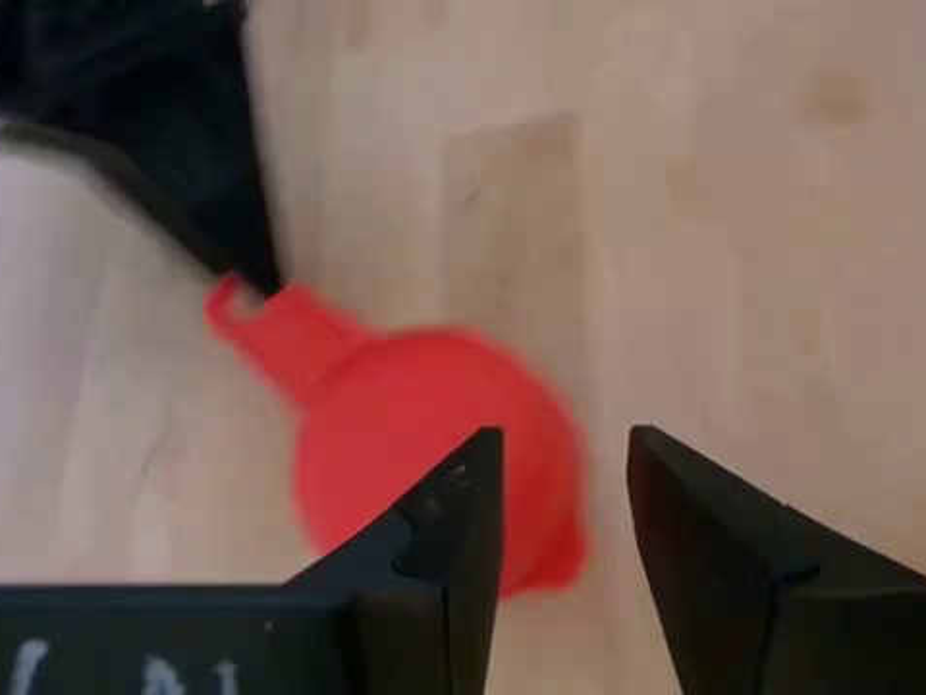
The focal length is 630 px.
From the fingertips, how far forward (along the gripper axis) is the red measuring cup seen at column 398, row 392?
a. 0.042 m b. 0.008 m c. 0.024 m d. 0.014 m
a
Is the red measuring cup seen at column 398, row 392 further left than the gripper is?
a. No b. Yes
b
